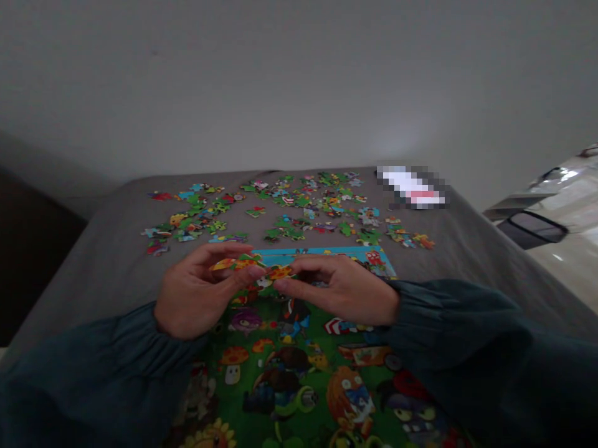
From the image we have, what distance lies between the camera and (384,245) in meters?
0.337

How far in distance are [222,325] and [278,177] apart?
366 millimetres

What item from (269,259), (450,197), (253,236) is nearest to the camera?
(269,259)

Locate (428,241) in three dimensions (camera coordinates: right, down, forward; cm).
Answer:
(21.7, 4.0, 35.0)

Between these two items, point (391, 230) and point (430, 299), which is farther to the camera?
point (391, 230)

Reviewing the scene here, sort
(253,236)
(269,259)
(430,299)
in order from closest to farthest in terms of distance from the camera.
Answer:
(430,299) → (269,259) → (253,236)

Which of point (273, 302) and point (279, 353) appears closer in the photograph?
point (279, 353)

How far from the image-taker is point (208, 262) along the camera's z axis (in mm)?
195

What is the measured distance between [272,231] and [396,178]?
1.115ft

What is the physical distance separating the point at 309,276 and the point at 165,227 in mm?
259

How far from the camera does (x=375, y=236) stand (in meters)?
0.349

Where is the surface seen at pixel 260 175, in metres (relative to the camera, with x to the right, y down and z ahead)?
(-0.085, -0.141, 0.438)

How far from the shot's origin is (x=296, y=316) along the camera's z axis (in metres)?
0.241

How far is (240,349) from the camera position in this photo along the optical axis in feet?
0.686

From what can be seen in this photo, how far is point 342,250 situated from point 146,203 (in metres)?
0.362

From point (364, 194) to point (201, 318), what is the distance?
0.395m

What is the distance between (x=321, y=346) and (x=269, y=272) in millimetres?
130

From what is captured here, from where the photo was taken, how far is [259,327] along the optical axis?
226mm

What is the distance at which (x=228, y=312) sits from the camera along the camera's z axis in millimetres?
234

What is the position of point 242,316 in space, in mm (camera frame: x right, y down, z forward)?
(-67, 147, 233)

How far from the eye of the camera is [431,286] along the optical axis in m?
0.206

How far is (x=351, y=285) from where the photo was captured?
178mm

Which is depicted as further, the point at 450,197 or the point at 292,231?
the point at 450,197
